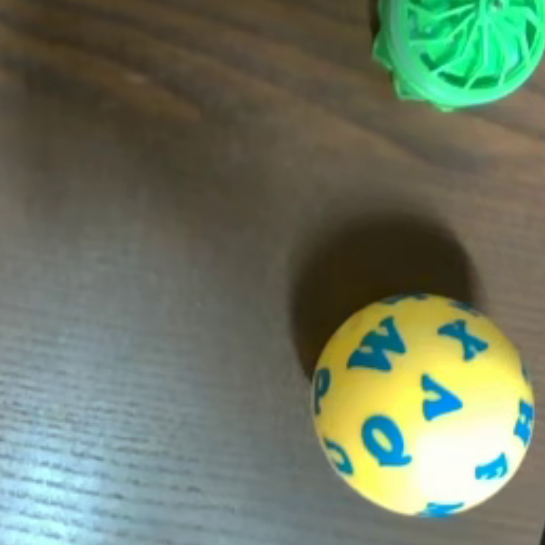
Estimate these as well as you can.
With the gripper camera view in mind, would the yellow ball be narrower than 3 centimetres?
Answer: No.
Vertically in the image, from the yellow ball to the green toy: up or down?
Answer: Up.
